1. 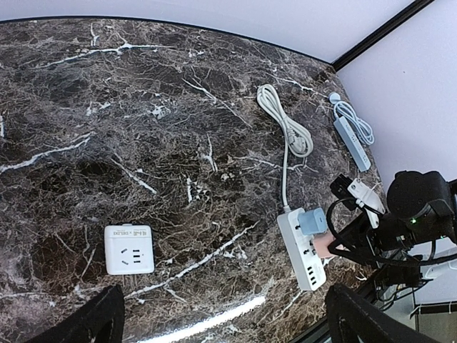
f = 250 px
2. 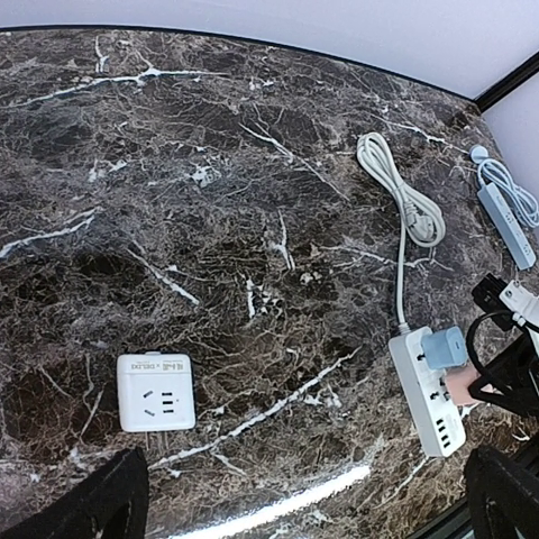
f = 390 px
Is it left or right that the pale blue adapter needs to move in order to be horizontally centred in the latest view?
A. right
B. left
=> B.
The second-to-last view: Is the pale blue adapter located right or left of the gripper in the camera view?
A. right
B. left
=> A.
